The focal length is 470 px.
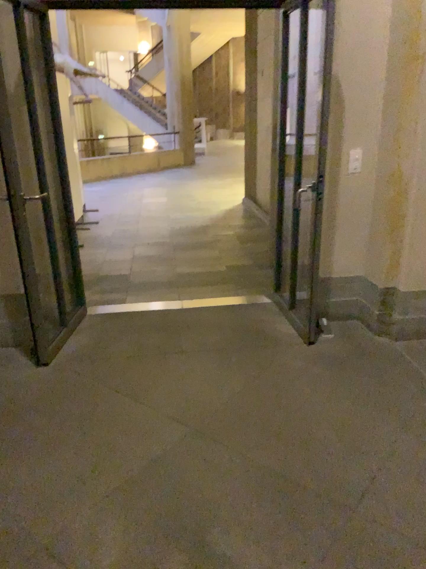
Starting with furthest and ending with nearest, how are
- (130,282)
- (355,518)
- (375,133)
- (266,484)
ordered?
(130,282) → (375,133) → (266,484) → (355,518)

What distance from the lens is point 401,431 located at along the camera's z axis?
2.27 meters

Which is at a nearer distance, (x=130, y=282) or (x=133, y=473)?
(x=133, y=473)

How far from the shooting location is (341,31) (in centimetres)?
288

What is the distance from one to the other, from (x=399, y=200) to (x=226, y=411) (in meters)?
1.70

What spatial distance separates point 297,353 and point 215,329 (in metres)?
0.65

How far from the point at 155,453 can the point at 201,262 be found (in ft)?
9.25

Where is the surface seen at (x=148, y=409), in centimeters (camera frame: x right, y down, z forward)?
(-34, 69, 251)

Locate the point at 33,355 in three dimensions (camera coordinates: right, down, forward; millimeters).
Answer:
(-1147, 496, 3033)

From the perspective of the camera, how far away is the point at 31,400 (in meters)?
2.61

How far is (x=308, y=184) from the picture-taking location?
3.19m

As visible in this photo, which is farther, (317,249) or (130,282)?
(130,282)

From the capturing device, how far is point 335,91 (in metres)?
3.00

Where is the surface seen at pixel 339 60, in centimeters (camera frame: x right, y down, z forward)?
(79, -135, 294)

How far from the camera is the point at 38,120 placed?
301 centimetres

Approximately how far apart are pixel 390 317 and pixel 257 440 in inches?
57.6

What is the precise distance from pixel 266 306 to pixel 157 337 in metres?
0.95

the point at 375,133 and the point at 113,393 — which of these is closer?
the point at 113,393

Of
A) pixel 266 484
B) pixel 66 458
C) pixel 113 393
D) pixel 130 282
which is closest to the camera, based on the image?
pixel 266 484

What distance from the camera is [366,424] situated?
2328 millimetres

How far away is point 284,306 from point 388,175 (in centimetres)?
117

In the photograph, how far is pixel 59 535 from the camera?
69.4 inches

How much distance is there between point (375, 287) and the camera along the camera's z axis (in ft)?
11.1
